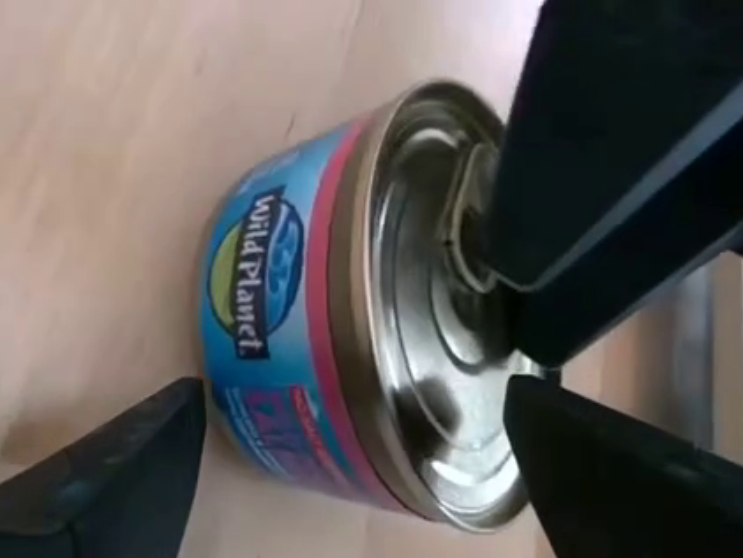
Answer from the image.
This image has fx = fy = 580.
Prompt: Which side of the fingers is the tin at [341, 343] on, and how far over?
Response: Left 0.003 metres

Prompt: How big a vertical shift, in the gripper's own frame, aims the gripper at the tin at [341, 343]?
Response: Up 0.019 metres

